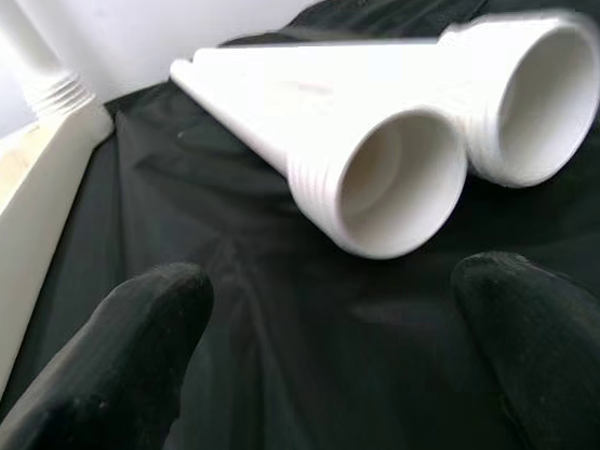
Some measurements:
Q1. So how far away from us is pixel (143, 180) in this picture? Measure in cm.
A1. About 28.0 cm.

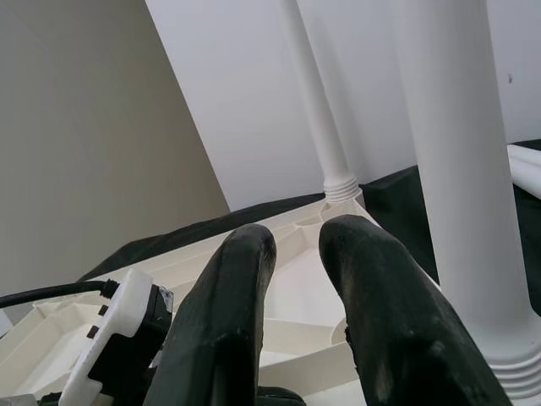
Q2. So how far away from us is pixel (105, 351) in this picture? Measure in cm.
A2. About 13.5 cm.

